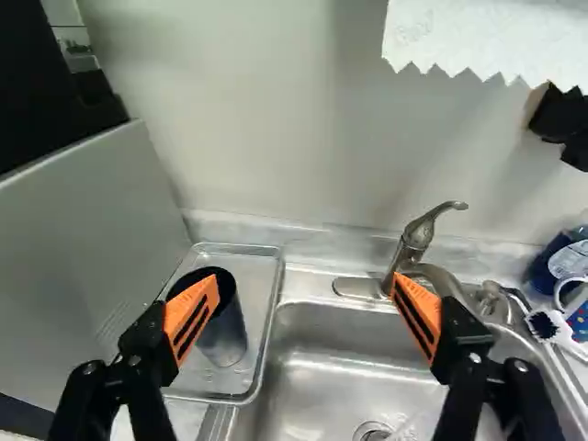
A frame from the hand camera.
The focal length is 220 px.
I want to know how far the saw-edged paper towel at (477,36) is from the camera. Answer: approximately 0.156 m
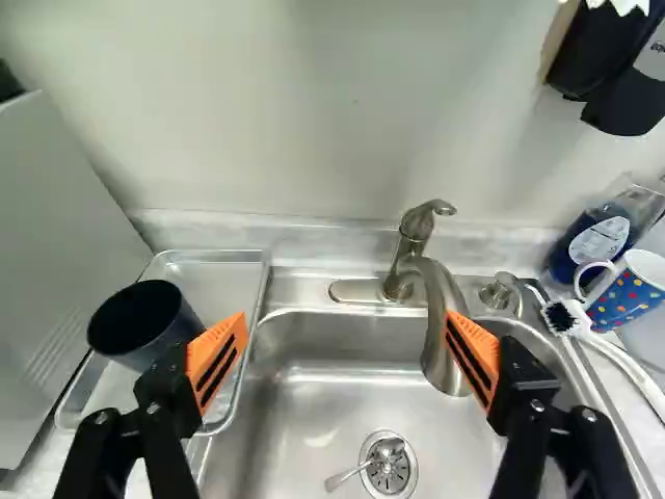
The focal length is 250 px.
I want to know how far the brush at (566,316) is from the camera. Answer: approximately 0.418 m
